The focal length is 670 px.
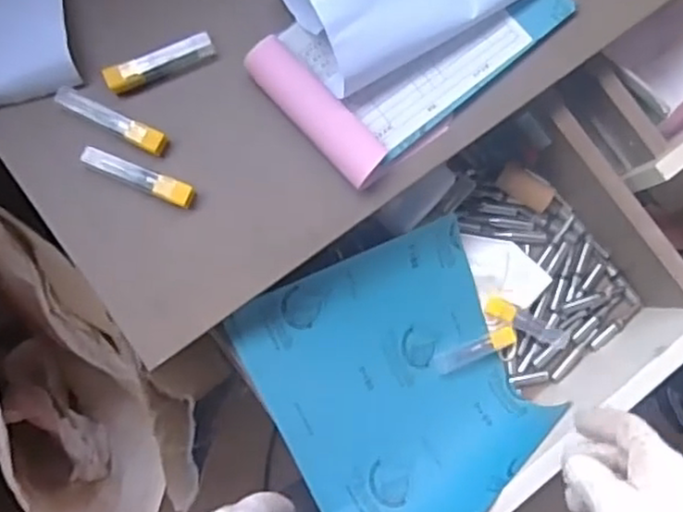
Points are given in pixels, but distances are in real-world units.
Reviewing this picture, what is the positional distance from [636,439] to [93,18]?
0.521 meters

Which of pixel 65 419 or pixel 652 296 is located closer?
pixel 652 296

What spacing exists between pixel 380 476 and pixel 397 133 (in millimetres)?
291

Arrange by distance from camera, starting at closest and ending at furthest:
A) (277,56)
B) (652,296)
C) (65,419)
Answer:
(277,56) → (652,296) → (65,419)

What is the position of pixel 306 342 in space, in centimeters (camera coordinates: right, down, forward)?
(-2.9, 7.5, 59.6)

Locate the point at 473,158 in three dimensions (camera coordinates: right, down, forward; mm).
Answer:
(140, -103, 690)

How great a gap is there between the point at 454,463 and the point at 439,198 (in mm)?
240

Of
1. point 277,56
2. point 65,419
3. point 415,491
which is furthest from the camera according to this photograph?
point 65,419

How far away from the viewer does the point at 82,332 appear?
2.648 feet

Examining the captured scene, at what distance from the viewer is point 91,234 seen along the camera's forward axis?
53.0cm

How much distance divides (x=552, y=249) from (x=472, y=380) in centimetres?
15.8

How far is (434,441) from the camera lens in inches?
24.03

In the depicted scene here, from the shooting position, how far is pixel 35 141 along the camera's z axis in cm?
53.4

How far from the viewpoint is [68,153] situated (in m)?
0.533

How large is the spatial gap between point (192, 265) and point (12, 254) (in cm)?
31.9

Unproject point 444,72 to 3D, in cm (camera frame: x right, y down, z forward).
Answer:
(8.7, -15.4, 54.4)

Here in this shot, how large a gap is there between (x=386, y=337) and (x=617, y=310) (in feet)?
0.826

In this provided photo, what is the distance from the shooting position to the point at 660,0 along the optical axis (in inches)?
21.45

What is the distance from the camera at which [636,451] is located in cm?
45.6

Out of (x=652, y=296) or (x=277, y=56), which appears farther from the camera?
(x=652, y=296)

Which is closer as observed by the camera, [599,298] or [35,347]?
[599,298]

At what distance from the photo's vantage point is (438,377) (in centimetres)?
63.8

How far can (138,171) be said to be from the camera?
53.1 cm
